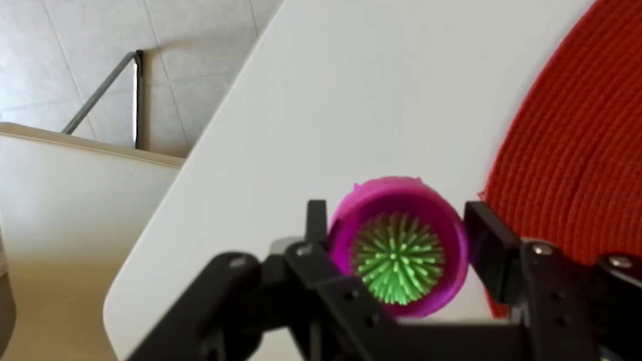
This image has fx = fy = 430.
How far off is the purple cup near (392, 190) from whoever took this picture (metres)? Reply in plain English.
The distance from the camera to the purple cup near (392, 190) is 0.165 meters.
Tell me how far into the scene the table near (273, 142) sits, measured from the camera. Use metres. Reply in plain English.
Relative to the camera, the table near (273, 142) sits at a depth of 0.244 meters.
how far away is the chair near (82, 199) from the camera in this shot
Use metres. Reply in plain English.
The camera sees the chair near (82, 199) at a depth of 0.570 meters.
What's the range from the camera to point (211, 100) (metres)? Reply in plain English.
The z-distance from the camera to point (211, 100) is 1.005 meters.
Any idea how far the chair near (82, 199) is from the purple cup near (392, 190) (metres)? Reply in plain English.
The vector from the chair near (82, 199) to the purple cup near (392, 190) has a length of 0.533 meters.
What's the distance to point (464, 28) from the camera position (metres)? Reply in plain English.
The camera is separated from point (464, 28) by 0.209 meters.
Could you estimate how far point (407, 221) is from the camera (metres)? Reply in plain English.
The distance from the camera to point (407, 221) is 0.168 meters.
